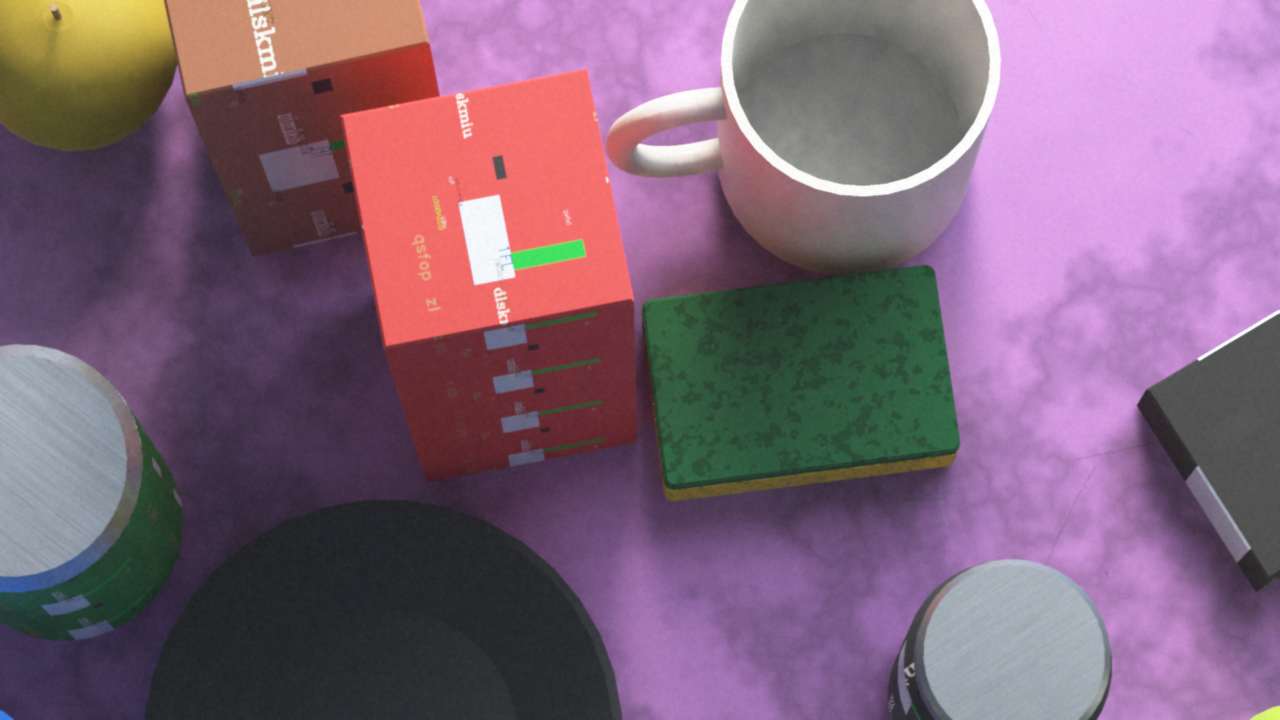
Input: How far does the box at <498, 273> lie from the point of view of this shot? Round it.
Output: I'd estimate 1.1 metres.
Input: How far does the spot at <338, 37> lie from the point of view of this shot? Round it.
Output: I'd estimate 1.1 metres.
Input: How far does the spot at <1209, 187> lie from the point of view of this shot? Round it.
Output: I'd estimate 1.3 metres.
Input: How far does the mug at <835, 125> lie from the point of view of this shot? Round it.
Output: I'd estimate 1.3 metres.
Input: How far does the sponge at <800, 383> lie from the point of view of this shot? Round it.
Output: I'd estimate 1.2 metres.
Input: How far does the spot at <694, 372> lie from the point of view of this shot? Round it.
Output: I'd estimate 1.2 metres.
Input: depth of the spot at <318, 395>
Round it.
Output: Its depth is about 1.3 metres.
Input: How far is the box at <498, 273> to the sponge at <800, 383>? Round it.
Output: I get 0.2 metres.
